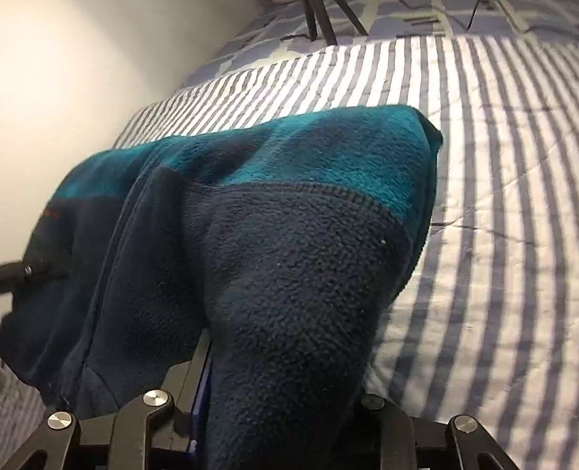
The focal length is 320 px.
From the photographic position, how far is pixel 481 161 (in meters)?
0.213

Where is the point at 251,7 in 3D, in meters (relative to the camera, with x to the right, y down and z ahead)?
(-0.101, -0.738, 0.856)

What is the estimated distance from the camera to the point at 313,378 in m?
0.065

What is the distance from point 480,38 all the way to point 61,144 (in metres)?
0.722

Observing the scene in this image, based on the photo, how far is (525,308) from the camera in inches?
5.68

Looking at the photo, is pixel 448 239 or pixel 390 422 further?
pixel 448 239

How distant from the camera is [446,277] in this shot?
0.177m

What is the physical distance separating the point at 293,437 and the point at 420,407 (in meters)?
0.118

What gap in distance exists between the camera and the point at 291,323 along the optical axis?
7.1 cm

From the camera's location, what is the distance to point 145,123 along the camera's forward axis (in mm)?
538

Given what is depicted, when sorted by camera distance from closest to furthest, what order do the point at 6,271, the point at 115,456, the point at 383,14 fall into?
the point at 115,456
the point at 6,271
the point at 383,14

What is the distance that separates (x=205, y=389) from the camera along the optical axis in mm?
79

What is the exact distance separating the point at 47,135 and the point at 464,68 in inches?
26.41

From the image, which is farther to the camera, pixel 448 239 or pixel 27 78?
pixel 27 78

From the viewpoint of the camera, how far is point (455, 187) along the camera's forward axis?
0.689 ft

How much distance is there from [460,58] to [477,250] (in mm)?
265

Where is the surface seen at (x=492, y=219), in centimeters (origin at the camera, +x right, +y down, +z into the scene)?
(13.4, -1.1, 18.3)
